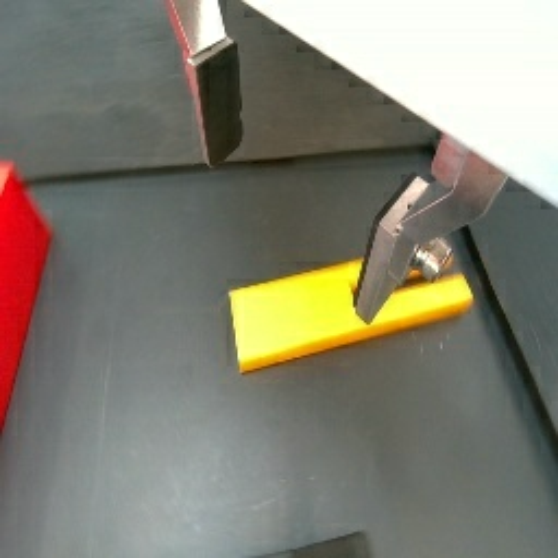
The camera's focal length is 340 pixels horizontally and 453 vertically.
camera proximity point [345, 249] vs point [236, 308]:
point [236, 308]
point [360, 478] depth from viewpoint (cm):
18
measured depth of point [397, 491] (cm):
18
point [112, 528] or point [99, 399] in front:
point [112, 528]
